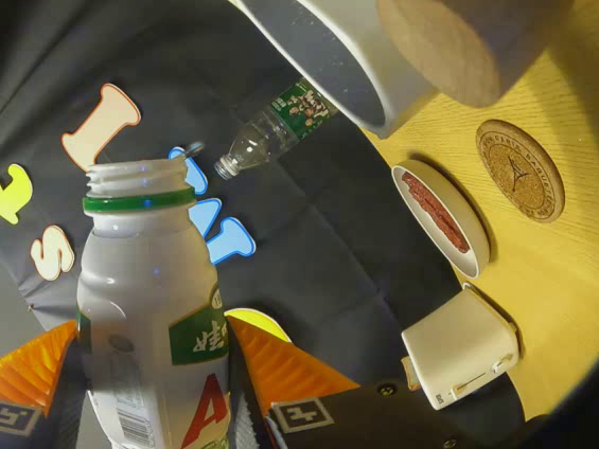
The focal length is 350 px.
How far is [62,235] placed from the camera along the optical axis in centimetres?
91.0

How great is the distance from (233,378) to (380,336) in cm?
83.8

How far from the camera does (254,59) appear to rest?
0.737 meters

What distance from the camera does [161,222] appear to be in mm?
97

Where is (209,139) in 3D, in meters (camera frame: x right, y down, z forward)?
(-0.212, -0.237, 0.797)

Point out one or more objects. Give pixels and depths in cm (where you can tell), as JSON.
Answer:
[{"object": "clear plastic water bottle", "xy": [275, 132]}, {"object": "pale wooden cylinder", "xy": [476, 5]}, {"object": "juice bottle", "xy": [153, 328], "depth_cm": 9.4}, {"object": "small white dish", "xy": [441, 217], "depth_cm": 47.9}, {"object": "wooden table", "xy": [587, 106]}, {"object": "round cork coaster", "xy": [521, 171]}]

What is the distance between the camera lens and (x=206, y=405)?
108 millimetres

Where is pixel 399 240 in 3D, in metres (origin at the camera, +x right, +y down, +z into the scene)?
(0.241, 0.048, 0.808)

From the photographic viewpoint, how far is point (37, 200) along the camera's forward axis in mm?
888

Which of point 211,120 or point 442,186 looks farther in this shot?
point 211,120

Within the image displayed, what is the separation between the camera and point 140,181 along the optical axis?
0.092 meters

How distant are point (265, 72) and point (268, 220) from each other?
40.3 centimetres

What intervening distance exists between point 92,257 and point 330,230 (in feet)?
2.429

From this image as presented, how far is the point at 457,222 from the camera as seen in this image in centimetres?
36.1

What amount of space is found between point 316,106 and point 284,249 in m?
0.497

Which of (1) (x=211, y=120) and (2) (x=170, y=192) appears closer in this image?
(2) (x=170, y=192)

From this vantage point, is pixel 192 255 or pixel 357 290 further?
pixel 357 290

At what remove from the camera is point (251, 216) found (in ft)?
2.738
